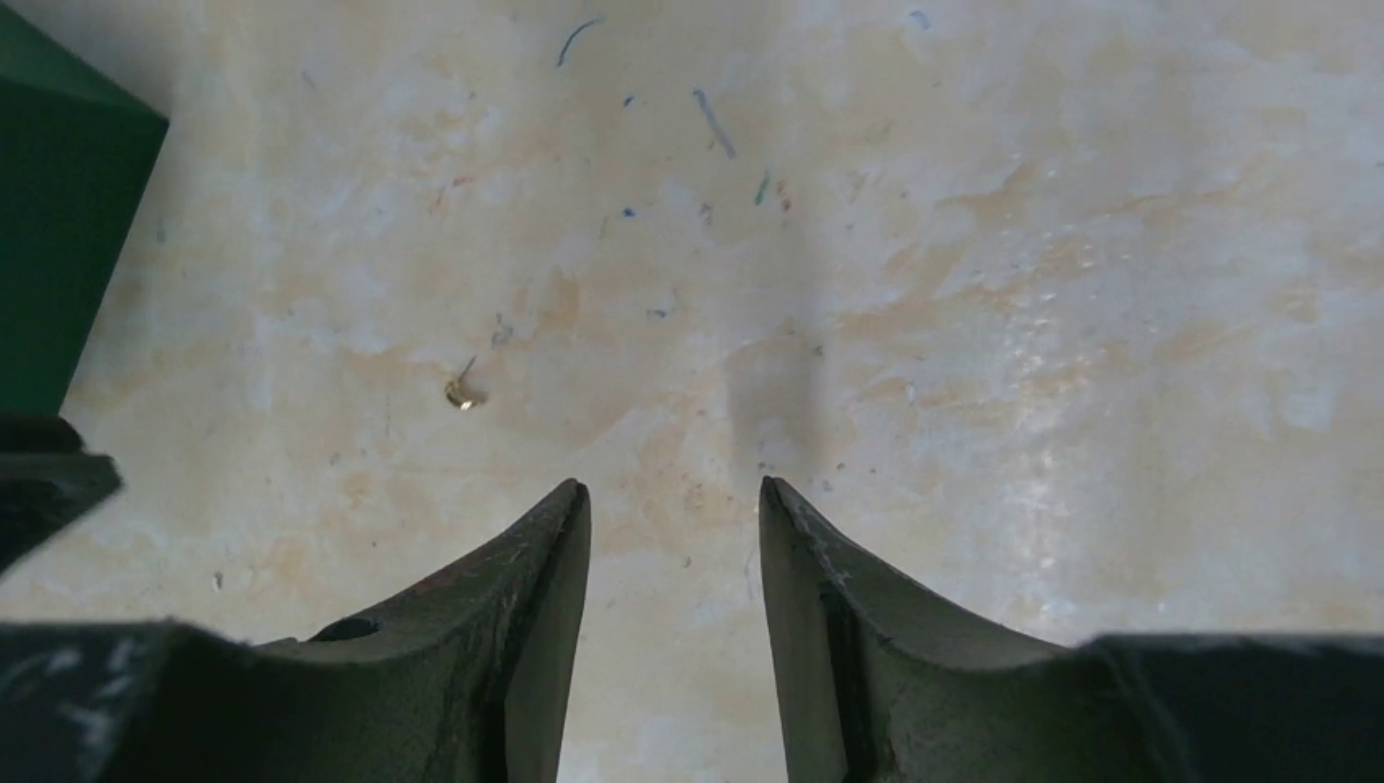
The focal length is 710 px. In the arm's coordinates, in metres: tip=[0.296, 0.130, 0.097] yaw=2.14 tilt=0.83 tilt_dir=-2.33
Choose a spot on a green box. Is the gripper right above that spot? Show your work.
Green box: at (79, 131)
Where the gripper would land: (743, 442)
Gap right in the image: about -0.231 m
Gap up in the image: about 0.105 m
Image right, in the arm's axes = (cos(yaw), sin(yaw)) = (cos(2.14), sin(2.14)) = (-0.539, 0.842)
Image up, in the arm's axes = (-sin(yaw), cos(yaw)) = (-0.842, -0.539)
Move = gap right * image right + gap up * image up = -0.231 * (-0.539, 0.842) + 0.105 * (-0.842, -0.539) = (0.036, -0.251) m
New position = tip + move = (0.296, 0.130) + (0.036, -0.251) = (0.332, -0.121) m
Distance to move = sqrt(0.036^2 + (-0.251)^2) = 0.254 m
Lined up (within 0.02 m)? 0.254 >= 0.02, so no
